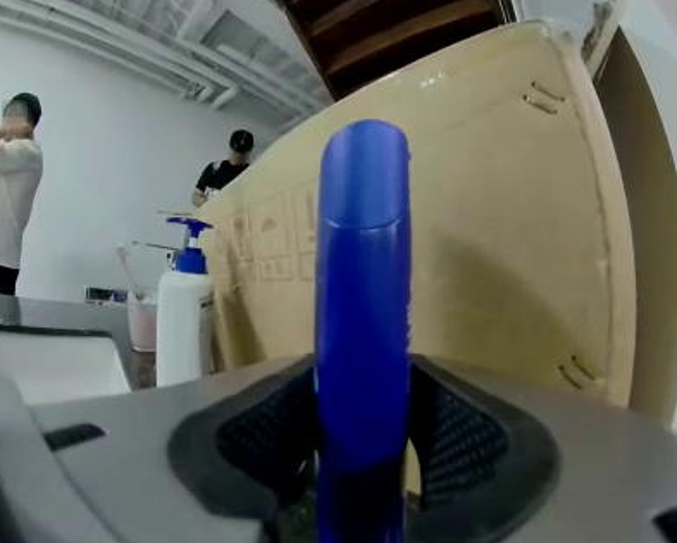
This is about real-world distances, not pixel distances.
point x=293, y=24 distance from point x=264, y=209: 1958 mm
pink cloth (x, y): Not found
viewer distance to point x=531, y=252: 92 mm
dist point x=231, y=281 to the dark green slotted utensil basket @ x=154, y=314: Not in view
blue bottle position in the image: x=364, y=340
